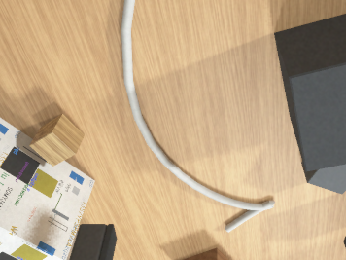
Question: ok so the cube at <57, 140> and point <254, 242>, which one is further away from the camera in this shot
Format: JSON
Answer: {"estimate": "point <254, 242>"}

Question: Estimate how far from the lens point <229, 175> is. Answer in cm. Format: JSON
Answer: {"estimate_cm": 29.1}

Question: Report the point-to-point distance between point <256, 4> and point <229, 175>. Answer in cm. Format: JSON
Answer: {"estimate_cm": 13.6}

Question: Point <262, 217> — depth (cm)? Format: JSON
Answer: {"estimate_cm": 31.7}

